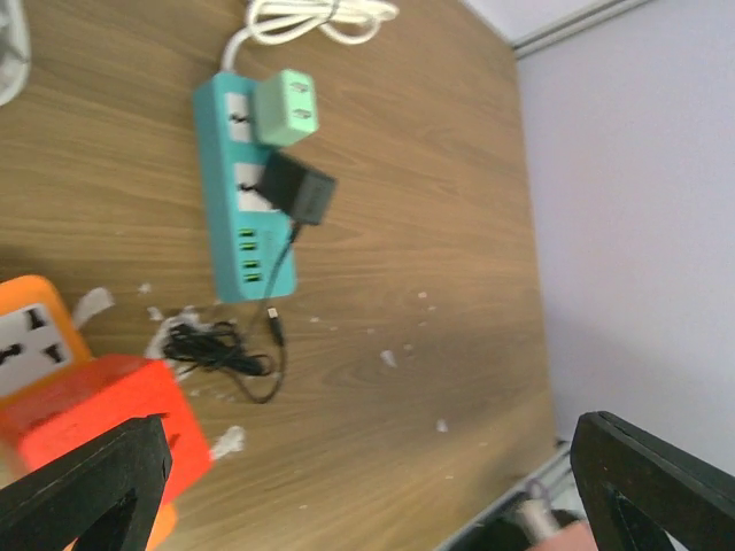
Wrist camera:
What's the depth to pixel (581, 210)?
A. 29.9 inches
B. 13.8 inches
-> A
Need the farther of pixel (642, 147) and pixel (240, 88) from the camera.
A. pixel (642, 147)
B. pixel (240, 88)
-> A
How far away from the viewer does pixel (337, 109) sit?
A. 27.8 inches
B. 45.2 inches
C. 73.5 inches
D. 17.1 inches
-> D
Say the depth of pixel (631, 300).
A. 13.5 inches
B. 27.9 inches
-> B
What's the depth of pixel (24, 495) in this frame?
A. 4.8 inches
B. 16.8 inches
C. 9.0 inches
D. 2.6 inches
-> D
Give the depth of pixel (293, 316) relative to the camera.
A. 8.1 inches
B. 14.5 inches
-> B
